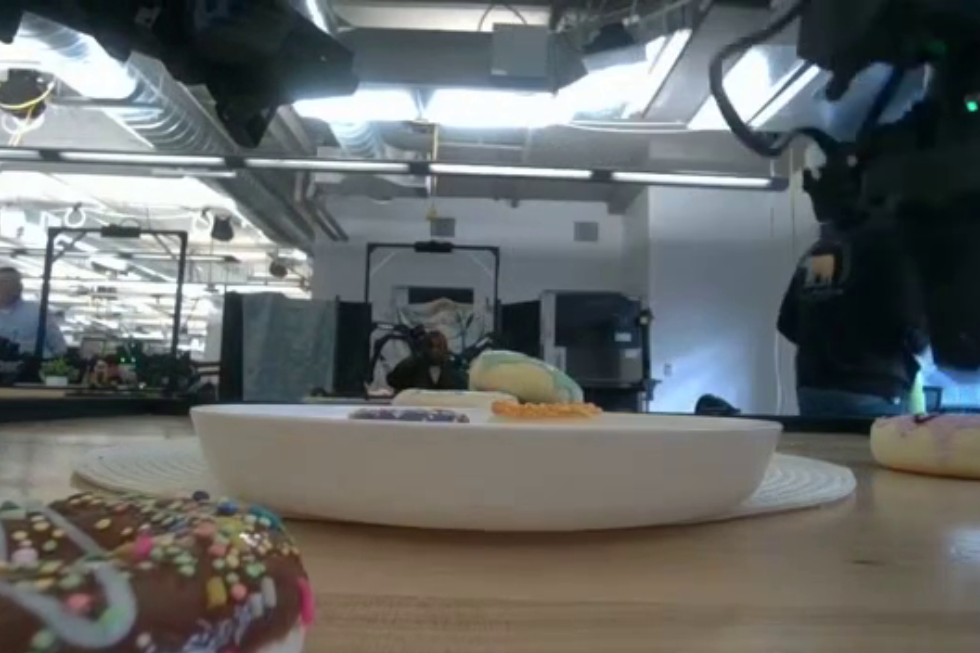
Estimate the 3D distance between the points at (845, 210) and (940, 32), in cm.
10.4
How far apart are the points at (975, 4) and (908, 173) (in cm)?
9.7
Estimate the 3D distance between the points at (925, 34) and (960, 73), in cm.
4.3
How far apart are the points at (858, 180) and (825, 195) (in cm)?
7.9
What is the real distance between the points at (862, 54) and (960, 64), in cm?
5.7
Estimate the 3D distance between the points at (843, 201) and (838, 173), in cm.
2.2
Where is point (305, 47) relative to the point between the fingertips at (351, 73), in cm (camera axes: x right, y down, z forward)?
-2.0, -0.6, -1.9
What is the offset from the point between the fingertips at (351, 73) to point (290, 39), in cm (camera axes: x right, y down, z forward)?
-2.7, -0.8, -2.1
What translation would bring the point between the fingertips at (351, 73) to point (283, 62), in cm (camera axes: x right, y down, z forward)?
-3.2, 0.2, -1.8
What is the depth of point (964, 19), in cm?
29.4
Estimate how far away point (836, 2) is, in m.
0.308
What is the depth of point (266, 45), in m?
0.311
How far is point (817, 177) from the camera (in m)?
0.367
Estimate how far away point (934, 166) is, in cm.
26.9
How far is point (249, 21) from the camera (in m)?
0.314
